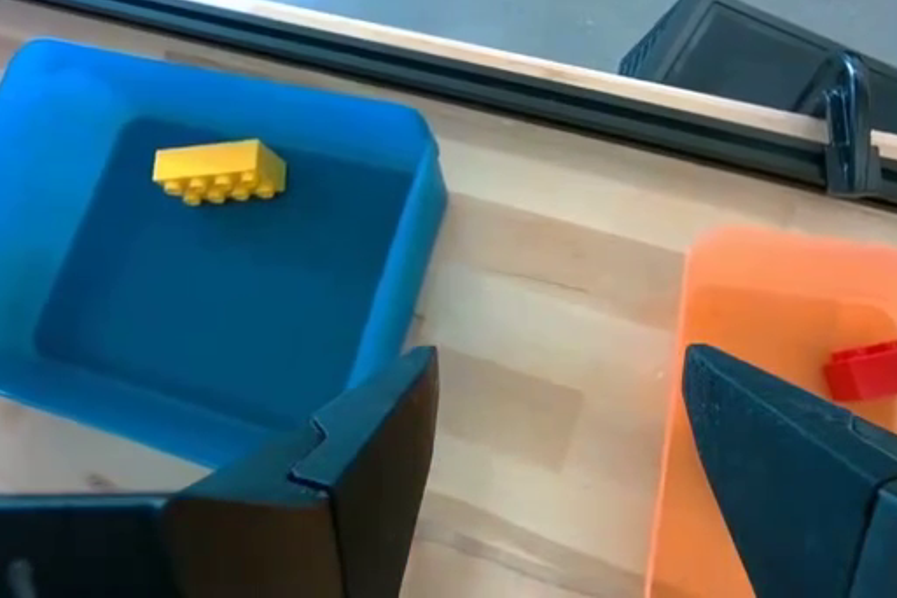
If you covered the half of the photo that does show the part of the orange tray located at (840, 301), which half would stay visible, left or right? Answer: left
Turning the image 90 degrees counterclockwise, in which half would the yellow block located at (219, 168) land, bottom or top? Answer: bottom
